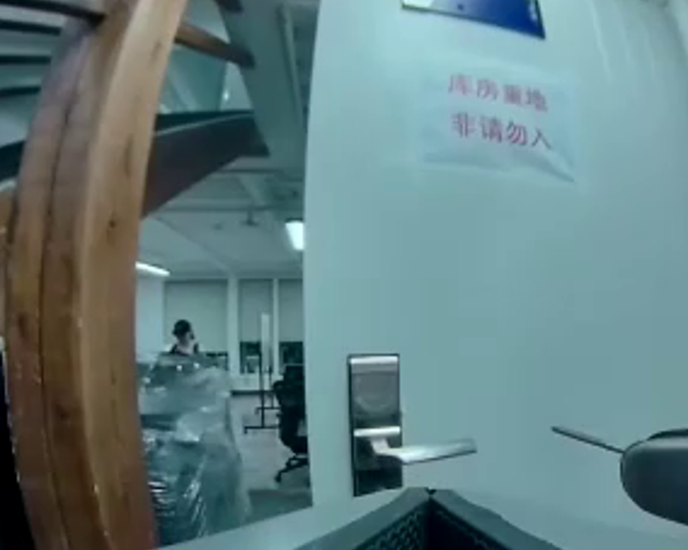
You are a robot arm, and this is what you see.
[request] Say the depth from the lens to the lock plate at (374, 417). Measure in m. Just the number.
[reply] 0.463
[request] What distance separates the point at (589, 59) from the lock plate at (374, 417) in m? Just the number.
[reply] 0.768
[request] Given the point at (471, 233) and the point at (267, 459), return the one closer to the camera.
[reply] point at (471, 233)
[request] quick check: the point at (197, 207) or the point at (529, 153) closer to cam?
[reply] point at (529, 153)
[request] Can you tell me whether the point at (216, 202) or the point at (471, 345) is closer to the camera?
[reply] point at (471, 345)
